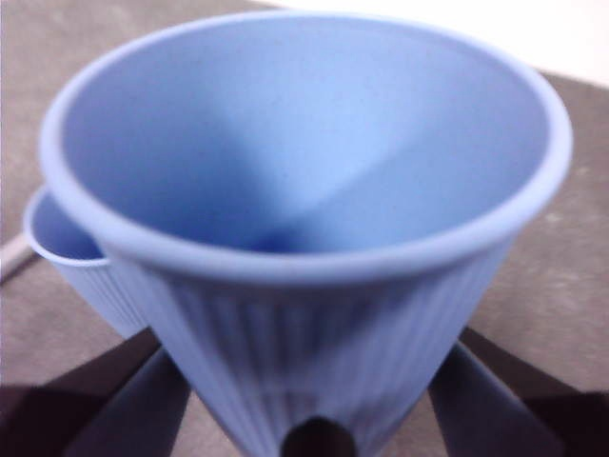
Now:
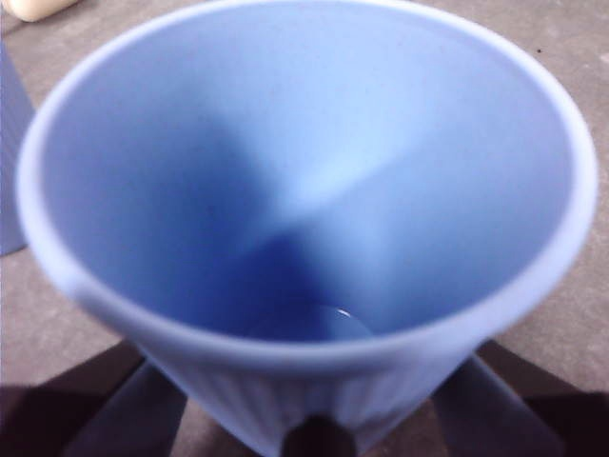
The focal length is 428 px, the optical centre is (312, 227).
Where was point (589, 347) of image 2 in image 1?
hidden
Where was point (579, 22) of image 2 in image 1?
hidden
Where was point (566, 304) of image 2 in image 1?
hidden
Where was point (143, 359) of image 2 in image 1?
on the gripper
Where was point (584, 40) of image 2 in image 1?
hidden
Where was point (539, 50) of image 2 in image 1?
hidden
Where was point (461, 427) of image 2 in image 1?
on the gripper
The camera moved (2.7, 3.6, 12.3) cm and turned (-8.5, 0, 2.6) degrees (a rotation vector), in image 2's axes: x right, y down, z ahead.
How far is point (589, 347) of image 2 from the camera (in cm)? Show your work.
In image 1: hidden, so can't triangulate
Depth ≈ 15.2 cm
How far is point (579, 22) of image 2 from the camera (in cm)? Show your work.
In image 1: hidden, so can't triangulate
Depth ≈ 26.6 cm
